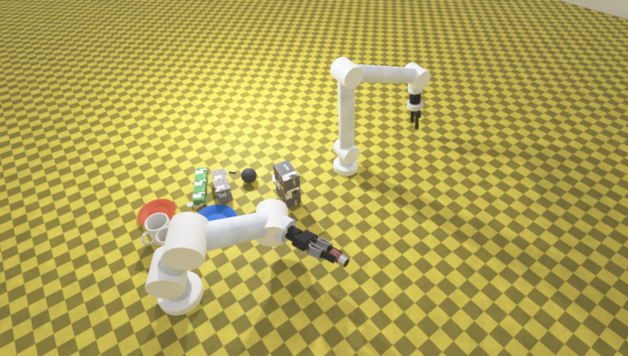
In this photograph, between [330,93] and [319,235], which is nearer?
[319,235]

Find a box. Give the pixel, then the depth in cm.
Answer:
(287, 183), 137.0 cm

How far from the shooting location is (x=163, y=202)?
1.488 meters

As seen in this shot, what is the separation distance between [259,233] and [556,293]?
98.9cm

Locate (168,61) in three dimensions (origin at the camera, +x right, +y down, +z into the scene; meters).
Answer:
(-0.960, -0.765, 2.383)

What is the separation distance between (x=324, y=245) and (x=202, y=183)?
0.645 meters

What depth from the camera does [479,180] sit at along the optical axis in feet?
5.100

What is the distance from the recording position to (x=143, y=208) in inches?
57.60

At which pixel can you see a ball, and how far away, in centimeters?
[249,175], 152.6 centimeters

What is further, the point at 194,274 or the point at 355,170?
the point at 355,170

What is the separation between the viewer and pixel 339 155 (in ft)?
5.040

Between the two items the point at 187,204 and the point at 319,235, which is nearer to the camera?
the point at 319,235

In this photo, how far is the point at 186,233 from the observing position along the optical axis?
3.141ft

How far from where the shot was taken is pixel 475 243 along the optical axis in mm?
1327

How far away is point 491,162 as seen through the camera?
5.354 ft

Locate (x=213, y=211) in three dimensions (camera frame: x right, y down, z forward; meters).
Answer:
(-0.403, 0.135, 1.452)

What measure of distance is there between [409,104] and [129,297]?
132.9 cm

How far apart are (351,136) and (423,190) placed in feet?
1.256

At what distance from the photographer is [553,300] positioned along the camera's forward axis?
116.8cm
